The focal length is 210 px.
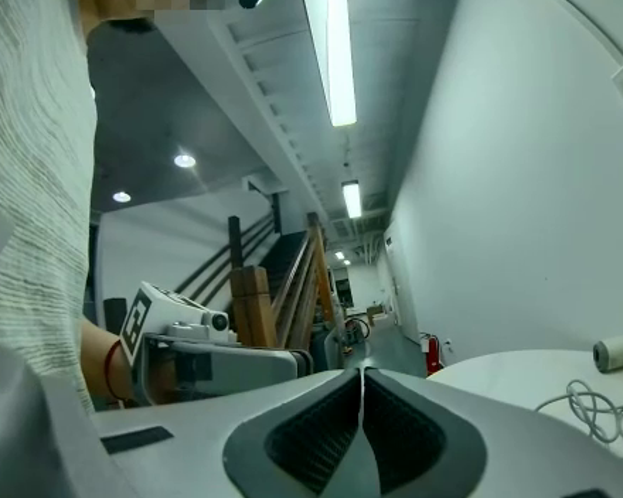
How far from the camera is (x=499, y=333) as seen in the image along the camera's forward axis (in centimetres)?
73.1

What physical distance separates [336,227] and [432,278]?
8.037 ft

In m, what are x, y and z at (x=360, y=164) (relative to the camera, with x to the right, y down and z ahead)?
(0.569, -1.049, 2.487)

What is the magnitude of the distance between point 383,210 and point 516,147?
2896mm

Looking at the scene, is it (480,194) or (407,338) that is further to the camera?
(407,338)

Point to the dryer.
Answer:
(616,354)

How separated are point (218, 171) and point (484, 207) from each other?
2.952 meters

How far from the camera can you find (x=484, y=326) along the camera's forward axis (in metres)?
0.864

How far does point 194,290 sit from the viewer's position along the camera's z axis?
2.281 metres

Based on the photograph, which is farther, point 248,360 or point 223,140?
point 223,140

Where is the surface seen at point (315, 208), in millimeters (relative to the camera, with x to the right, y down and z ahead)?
(42, -590, 3122)

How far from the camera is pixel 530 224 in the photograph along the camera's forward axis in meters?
0.488

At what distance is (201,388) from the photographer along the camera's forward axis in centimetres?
14.9

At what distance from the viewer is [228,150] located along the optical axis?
2.409 metres

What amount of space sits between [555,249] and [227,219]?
3391 millimetres

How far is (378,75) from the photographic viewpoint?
132.0 cm

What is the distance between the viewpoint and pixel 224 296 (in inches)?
103.46

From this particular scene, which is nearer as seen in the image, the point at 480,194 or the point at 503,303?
the point at 503,303
